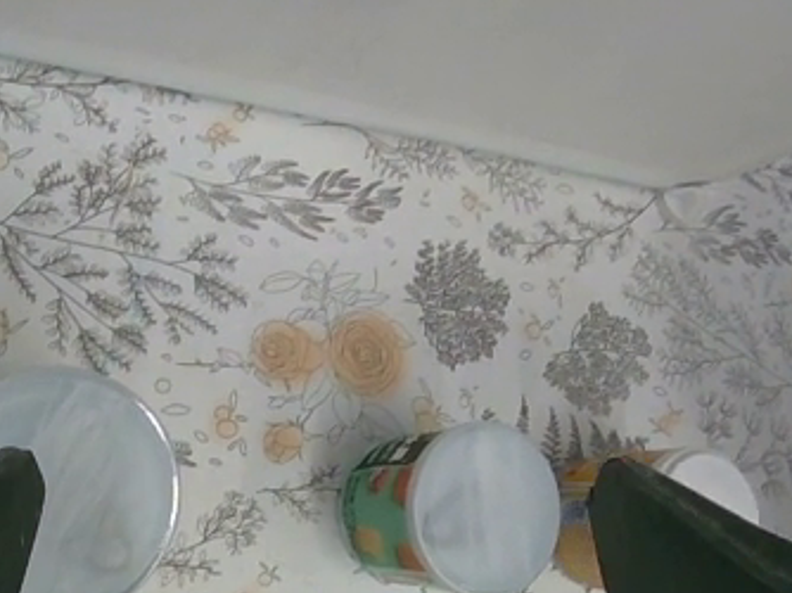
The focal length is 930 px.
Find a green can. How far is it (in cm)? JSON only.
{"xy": [451, 508], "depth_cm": 34.7}
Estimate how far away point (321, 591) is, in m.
0.39
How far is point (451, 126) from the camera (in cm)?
43.3
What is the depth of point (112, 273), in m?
0.37
